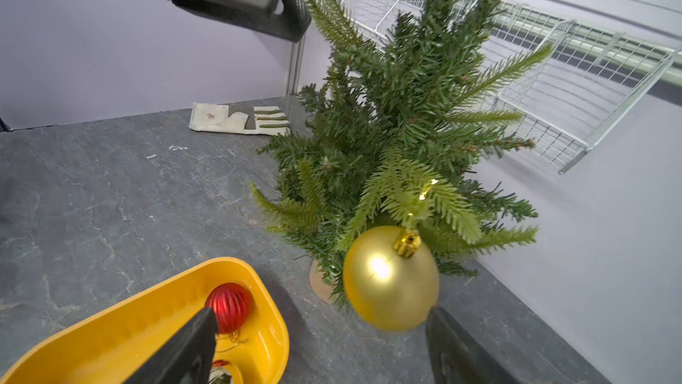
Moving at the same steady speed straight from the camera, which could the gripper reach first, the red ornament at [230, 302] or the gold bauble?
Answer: the gold bauble
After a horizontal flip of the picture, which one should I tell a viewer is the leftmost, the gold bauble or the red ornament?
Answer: the gold bauble
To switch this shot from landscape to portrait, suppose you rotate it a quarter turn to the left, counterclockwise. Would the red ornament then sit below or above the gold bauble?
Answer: below
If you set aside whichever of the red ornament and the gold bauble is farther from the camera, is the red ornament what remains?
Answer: no
